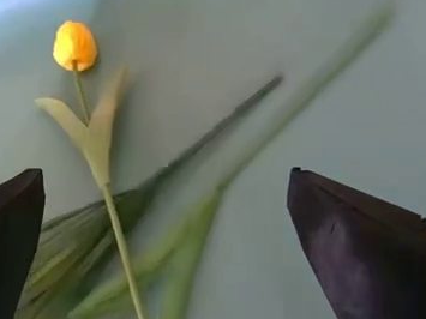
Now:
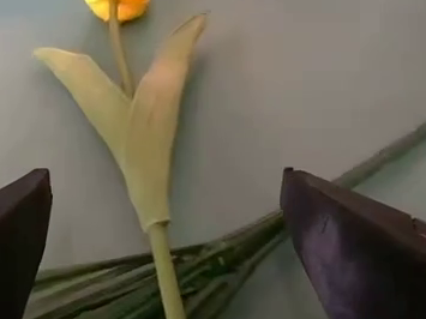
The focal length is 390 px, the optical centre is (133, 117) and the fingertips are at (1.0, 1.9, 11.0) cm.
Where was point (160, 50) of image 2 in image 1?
[101, 94]
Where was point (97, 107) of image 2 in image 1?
[72, 129]
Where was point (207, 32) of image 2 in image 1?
[130, 74]
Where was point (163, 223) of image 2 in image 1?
[112, 185]
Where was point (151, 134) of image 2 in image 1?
[100, 143]
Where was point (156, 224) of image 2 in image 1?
[108, 186]
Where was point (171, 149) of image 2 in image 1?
[109, 150]
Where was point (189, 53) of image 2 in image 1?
[116, 94]
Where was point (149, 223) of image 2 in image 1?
[102, 185]
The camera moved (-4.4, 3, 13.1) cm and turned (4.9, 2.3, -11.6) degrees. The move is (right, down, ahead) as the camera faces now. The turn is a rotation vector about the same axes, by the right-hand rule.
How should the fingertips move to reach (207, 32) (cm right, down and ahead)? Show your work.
Match in image 1: (130, 74)
Lens distortion: small
With the camera's turn undone = (130, 74) rotated by (-4.9, -2.3, 11.6) degrees = (120, 106)
Disparity in x = 120 - 207 = -87 px
Pixels from centre = 120 - 133 = -13 px
Depth = (focal length · move right - pixels from centre · move ahead) / disparity = (390 · (-4.4) - (-13) · 13.1) / (-87) = (-1716 - (-170.3)) / (-87) = -1545.7 / (-87) = 17.8 cm
Right of the camera = (x - centre x) · depth / focal length = (207 - 133) · 17.8 / 390 = 3.4 cm
Down from the camera = (y - centre y) · depth / focal length = (32 - 117) · 17.8 / 390 = -3.9 cm
Offset = (right, down, depth) - fingertips = (3.4, -3.9, 17.8) - (1.0, 1.9, 11.0) = (2.4, -5.8, 6.8) cm
Between the fingers? no
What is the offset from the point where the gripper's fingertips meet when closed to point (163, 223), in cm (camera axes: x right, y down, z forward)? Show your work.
Match in image 1: (112, 185)
Lens distortion: small
With the camera's turn undone = (112, 185) rotated by (-4.9, -2.3, 11.6) degrees = (79, 213)
Disparity in x = 79 - 163 = -84 px
Pixels from centre = 79 - 133 = -54 px
Depth = (focal length · move right - pixels from centre · move ahead) / disparity = (390 · (-4.4) - (-54) · 13.1) / (-84) = (-1716 - (-707.4)) / (-84) = -1008.6 / (-84) = 12.0 cm
Right of the camera = (x - centre x) · depth / focal length = (163 - 133) · 12.0 / 390 = 0.9 cm
Down from the camera = (y - centre y) · depth / focal length = (223 - 117) · 12.0 / 390 = 3.3 cm
Offset = (right, down, depth) - fingertips = (0.9, 3.3, 12.0) - (1.0, 1.9, 11.0) = (-0.1, 1.4, 1.0) cm
Between the fingers? maybe
